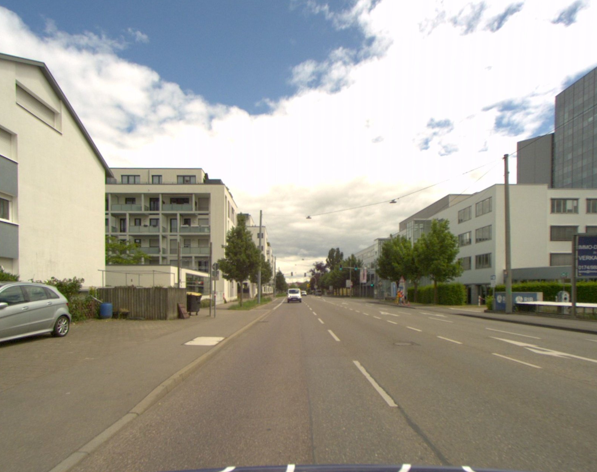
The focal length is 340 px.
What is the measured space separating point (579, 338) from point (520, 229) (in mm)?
39026

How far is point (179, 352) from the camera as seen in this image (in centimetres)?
818

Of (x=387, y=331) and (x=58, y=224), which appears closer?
(x=387, y=331)

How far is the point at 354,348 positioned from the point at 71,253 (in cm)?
1697

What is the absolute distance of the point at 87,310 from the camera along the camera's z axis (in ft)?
48.2

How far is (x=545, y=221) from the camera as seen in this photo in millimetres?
45088

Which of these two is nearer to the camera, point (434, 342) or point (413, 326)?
point (434, 342)

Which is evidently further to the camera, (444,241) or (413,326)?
(444,241)

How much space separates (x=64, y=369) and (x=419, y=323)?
1366 cm

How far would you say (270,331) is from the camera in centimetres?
1369

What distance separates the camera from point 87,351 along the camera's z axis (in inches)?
319

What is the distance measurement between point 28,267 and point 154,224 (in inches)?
1231

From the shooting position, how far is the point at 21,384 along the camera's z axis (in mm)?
5216

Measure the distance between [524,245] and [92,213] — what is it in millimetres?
47575

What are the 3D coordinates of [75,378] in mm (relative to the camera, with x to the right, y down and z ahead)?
(-4001, 2529, 5684)

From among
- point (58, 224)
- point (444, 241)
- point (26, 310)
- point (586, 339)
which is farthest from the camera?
point (444, 241)

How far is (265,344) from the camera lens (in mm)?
10311

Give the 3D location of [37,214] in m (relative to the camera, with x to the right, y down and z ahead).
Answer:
(-12.32, -0.92, 16.25)

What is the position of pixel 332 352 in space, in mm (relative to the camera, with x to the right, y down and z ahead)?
(885, 2998, 8427)

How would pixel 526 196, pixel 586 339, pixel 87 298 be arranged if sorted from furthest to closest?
pixel 526 196 → pixel 87 298 → pixel 586 339

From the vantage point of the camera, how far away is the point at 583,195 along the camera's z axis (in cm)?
4777

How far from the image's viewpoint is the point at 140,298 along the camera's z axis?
1540cm

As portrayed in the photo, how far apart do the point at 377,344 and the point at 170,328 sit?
27.5 ft
